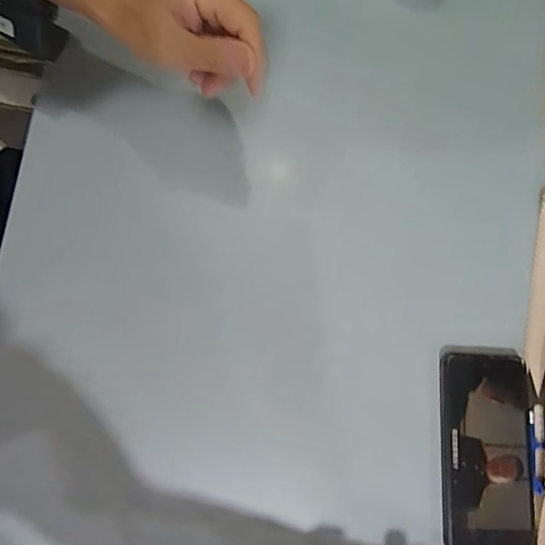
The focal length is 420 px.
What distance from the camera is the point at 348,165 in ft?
1.429

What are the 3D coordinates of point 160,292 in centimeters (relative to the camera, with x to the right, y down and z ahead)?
(-11.5, 2.0, 44.4)

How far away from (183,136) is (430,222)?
0.258 metres

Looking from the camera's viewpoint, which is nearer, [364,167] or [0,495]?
[0,495]

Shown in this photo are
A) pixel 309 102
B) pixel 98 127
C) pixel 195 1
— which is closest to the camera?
pixel 195 1

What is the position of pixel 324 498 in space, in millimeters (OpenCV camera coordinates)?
(46, 195, 368)

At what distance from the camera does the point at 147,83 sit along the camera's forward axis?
1.365ft

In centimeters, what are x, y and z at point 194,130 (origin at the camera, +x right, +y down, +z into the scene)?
(-7.5, -13.8, 41.0)

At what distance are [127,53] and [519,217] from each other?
416 mm

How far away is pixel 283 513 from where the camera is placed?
359 millimetres

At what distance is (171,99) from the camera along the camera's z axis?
1.357ft

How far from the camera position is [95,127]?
40.3 centimetres

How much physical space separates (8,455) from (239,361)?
20.4 centimetres

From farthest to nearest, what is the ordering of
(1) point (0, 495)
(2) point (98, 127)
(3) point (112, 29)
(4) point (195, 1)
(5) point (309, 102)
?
1. (5) point (309, 102)
2. (2) point (98, 127)
3. (1) point (0, 495)
4. (3) point (112, 29)
5. (4) point (195, 1)

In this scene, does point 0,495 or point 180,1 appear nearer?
point 180,1

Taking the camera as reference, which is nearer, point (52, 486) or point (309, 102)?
point (52, 486)

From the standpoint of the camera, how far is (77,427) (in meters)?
0.369

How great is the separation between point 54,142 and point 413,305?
14.89 inches

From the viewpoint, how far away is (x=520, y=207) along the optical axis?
16.05 inches

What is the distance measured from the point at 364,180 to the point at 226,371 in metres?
0.240

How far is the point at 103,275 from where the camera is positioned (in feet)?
1.413

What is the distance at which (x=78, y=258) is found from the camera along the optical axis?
42.4 centimetres

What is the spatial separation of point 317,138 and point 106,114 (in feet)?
0.687
